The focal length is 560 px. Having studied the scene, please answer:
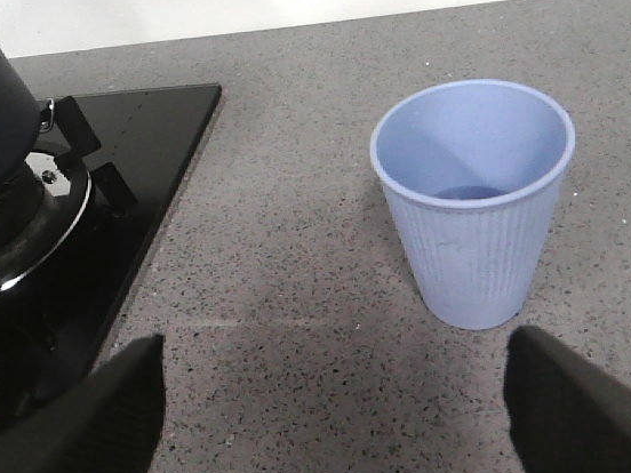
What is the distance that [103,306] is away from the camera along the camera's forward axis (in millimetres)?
350

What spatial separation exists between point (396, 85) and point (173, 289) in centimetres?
24.2

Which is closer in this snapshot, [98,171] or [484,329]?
[484,329]

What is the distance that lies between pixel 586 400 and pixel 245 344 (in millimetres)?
249

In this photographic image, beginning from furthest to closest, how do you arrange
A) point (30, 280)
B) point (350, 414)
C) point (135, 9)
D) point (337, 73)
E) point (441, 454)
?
point (135, 9) > point (337, 73) > point (30, 280) > point (350, 414) > point (441, 454)

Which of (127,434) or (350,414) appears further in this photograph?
(350,414)

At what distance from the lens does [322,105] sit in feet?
1.50

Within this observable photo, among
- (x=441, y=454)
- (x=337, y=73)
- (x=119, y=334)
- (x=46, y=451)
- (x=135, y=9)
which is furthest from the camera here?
(x=135, y=9)

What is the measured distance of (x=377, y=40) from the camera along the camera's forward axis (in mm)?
504

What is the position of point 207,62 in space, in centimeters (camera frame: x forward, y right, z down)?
(54.6, -10.5, -17.0)

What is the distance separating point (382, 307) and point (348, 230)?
2.58 inches

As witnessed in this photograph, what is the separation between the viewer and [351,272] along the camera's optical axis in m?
0.33

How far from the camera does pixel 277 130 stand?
1.472ft

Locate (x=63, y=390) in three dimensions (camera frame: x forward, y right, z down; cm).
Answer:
(31.6, -13.7, 8.4)

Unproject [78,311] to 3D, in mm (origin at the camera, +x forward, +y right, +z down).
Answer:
(352, -145, 46)

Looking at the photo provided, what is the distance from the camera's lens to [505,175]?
0.27 m

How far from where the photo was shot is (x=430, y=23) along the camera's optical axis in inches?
19.85

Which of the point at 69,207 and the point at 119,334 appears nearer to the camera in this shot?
the point at 119,334

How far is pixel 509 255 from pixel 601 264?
0.10 meters

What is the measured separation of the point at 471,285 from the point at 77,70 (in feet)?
1.65

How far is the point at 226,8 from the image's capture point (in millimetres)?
560

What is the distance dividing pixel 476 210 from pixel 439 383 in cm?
10.7

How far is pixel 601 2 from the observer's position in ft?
1.53
